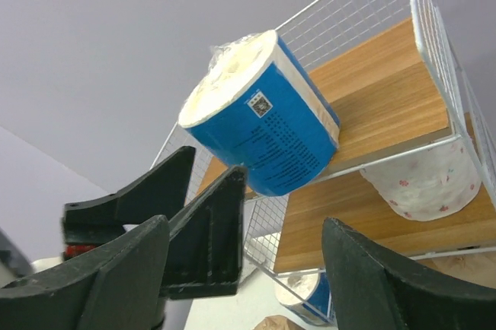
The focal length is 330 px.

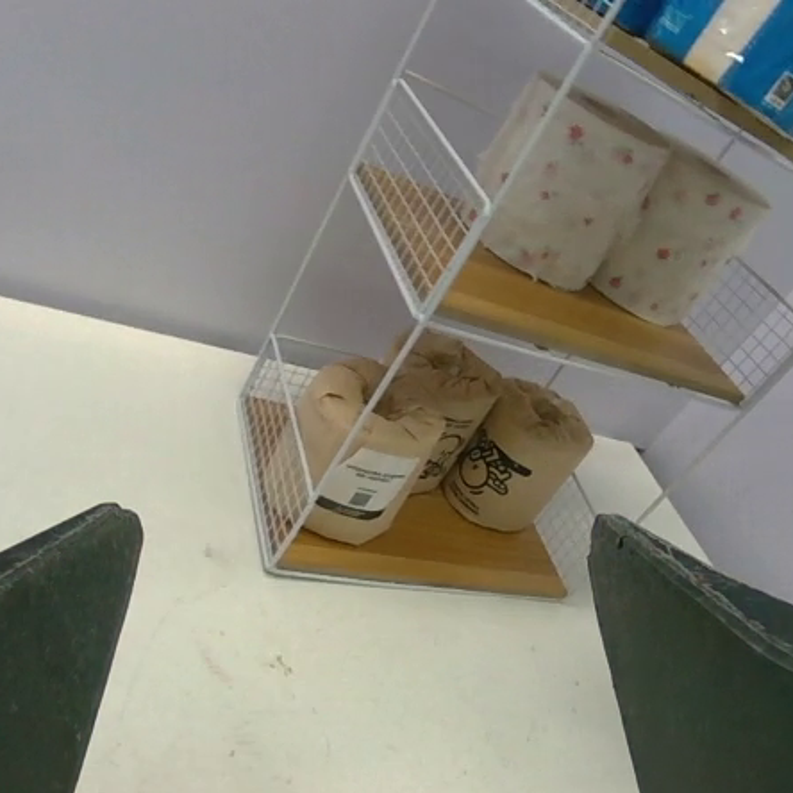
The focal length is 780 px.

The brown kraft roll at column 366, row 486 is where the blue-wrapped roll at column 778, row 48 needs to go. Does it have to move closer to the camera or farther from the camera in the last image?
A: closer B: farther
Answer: B
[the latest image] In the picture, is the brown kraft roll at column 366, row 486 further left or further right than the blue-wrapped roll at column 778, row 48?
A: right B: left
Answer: B
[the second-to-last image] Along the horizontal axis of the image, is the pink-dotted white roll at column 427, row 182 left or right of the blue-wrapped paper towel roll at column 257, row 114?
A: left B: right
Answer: B
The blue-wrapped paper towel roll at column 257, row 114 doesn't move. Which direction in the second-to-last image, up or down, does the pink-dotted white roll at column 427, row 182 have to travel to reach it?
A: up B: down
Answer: A
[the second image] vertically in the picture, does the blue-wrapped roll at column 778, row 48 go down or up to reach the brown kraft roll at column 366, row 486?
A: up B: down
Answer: B
